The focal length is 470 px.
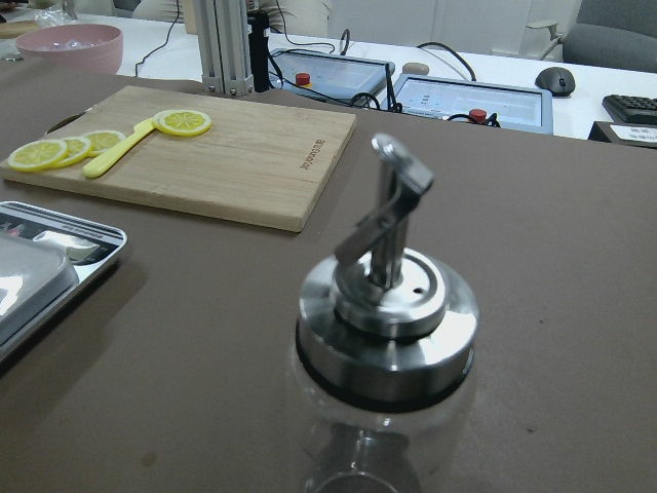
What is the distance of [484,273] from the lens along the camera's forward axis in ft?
1.288

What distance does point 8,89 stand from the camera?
68.3 cm

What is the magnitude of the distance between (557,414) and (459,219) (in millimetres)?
207

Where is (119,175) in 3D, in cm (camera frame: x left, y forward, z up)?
(20.9, 47.2, 6.9)

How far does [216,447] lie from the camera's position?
0.271 meters

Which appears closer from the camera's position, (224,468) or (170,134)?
(224,468)

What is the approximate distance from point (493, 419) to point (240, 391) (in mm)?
156

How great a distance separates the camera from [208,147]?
0.521 metres

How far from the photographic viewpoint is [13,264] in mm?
332

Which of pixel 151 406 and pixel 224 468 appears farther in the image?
pixel 151 406

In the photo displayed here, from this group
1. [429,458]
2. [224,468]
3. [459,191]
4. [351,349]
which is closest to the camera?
[351,349]

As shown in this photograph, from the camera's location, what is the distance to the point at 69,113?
0.622 metres

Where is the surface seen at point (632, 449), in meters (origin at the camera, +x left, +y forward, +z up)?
(-0.176, 0.274, -0.119)

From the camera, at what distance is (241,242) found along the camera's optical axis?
41.8 centimetres

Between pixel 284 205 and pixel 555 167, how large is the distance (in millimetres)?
318

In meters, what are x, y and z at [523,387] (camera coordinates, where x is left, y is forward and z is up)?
(-0.125, 0.307, -0.092)

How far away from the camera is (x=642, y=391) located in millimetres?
306

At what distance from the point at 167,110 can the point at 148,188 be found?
189 mm

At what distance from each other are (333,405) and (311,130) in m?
0.468

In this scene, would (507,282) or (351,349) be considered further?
(507,282)

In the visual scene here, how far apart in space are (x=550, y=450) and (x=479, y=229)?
0.215m

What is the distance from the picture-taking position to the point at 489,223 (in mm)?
449

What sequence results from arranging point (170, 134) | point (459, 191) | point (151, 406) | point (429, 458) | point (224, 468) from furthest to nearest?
point (170, 134)
point (459, 191)
point (151, 406)
point (224, 468)
point (429, 458)
